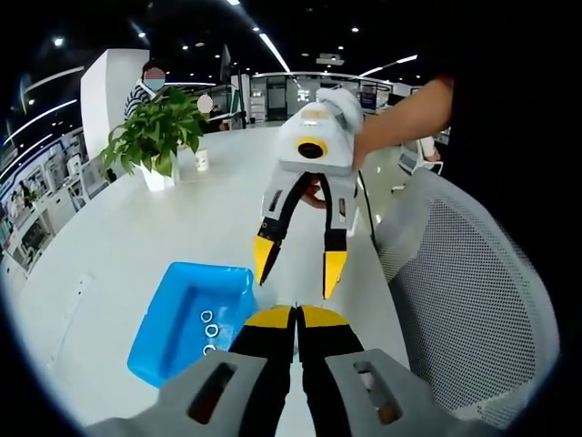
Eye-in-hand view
Operator: For pixel (198, 89) and pixel (299, 203), which is farther from the camera?
a) pixel (299, 203) b) pixel (198, 89)
Robot: b)
Operator: distance camera pixel (370, 321)
a) 17.3 inches b) 8.1 inches
Robot: b)
Operator: Please report the distance between the lens and pixel (332, 154).
a) 6.4 inches b) 4.6 inches c) 9.0 inches d) 12.7 inches
Robot: a)
Operator: How far into the scene is pixel (424, 191), counting from the camera?
a) 10.1 inches b) 3.5 inches c) 5.9 inches
Robot: a)
Operator: does pixel (377, 312) sit closer to the lens than pixel (157, 96) does
a) No b) Yes
Robot: b)
Operator: If I drew a straight line from pixel (157, 96) to pixel (198, 89), how long would it be?
a) 107.3 inches b) 235.1 inches
Robot: b)
